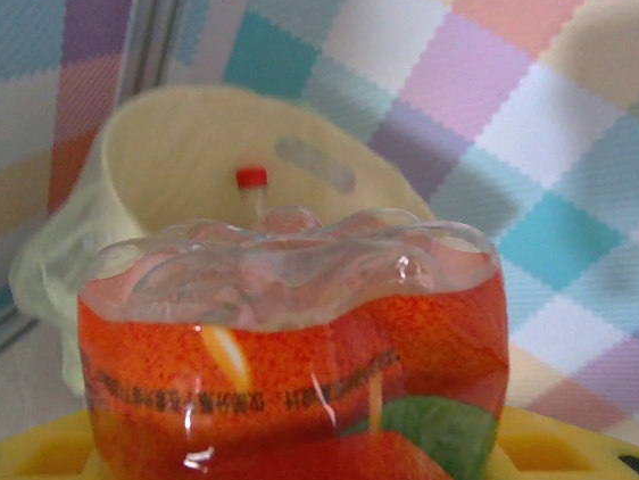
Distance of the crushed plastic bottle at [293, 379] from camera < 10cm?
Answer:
yes
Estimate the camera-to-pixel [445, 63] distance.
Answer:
41.6cm
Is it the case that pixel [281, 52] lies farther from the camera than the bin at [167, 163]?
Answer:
yes
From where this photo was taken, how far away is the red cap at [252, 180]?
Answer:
43.0cm
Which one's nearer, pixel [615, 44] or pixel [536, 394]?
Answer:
pixel [615, 44]
